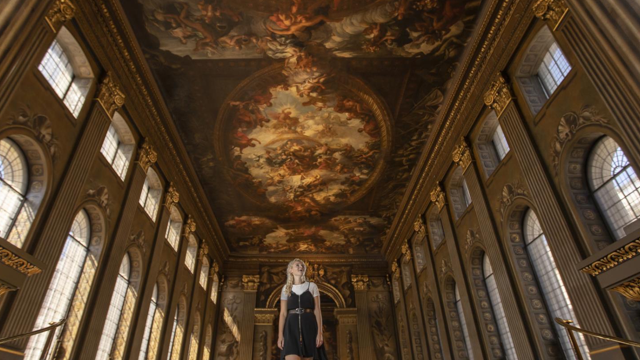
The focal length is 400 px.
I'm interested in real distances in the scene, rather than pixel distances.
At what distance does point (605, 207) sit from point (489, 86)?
4.76 meters

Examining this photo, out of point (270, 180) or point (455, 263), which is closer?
point (455, 263)

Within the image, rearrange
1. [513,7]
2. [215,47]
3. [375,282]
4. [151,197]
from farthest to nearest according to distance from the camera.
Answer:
1. [375,282]
2. [151,197]
3. [215,47]
4. [513,7]

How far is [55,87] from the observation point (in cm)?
872

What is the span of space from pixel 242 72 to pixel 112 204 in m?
5.41

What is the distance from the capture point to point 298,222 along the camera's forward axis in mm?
20549

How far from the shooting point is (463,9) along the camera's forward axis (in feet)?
35.0

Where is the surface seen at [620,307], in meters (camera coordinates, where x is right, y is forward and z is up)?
(4.90, 6.57, -2.09)

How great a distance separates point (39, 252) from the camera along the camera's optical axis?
735 cm

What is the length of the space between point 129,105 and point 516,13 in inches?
414

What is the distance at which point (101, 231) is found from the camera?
10153 mm

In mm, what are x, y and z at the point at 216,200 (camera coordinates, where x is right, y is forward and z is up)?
(-4886, 18613, -961)

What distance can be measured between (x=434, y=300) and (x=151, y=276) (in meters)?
10.4

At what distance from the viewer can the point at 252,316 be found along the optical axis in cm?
2150

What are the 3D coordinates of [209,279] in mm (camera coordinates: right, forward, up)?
(-5751, 20262, -5133)

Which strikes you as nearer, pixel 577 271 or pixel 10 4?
pixel 10 4

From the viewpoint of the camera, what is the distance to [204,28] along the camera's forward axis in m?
10.9

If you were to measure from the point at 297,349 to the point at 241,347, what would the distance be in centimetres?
1843

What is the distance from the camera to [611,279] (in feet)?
8.54

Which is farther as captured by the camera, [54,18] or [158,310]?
[158,310]

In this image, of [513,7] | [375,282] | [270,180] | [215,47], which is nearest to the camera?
[513,7]

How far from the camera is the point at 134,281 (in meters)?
12.2

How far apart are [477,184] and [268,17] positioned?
757 cm
